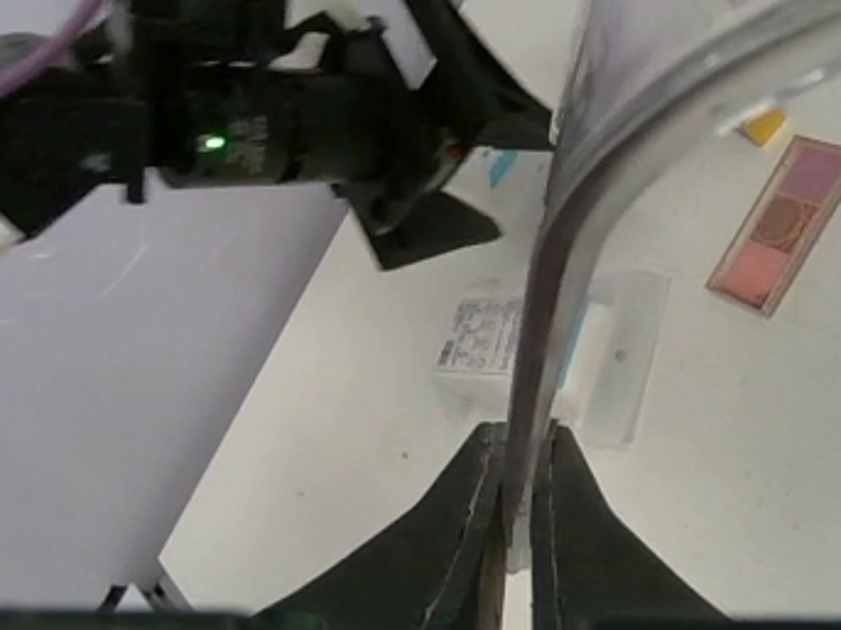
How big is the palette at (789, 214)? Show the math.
True size ~ 10.4 cm
Edges: (737, 302), (831, 144)
Apparent size = sqrt((831 - 737)**2 + (302 - 144)**2) = 184 px
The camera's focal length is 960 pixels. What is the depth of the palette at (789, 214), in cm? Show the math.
Depth = focal length * true size / apparent size = 960 * 10.4 / 184 = 54.3 cm
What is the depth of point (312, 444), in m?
0.773
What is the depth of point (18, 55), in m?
0.392
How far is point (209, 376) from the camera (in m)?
0.874
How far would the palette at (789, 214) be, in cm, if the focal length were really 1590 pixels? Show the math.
Depth = focal length * true size / apparent size = 1590 * 10.4 / 184 = 89.9 cm
